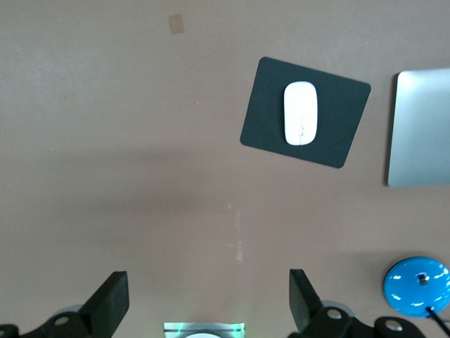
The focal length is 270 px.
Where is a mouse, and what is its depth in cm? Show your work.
Position in the image: (300, 93)
Edge pixels: (300, 81), (300, 145)
Size in the image = 145 − 81 = 64 px
Actual size ≈ 11.4 cm
Distance = focal length × actual size / size in the image = 270 × 11.4 / 64 = 48.1 cm
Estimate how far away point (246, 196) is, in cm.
55.3
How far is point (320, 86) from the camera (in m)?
0.49
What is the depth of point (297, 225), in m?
0.56
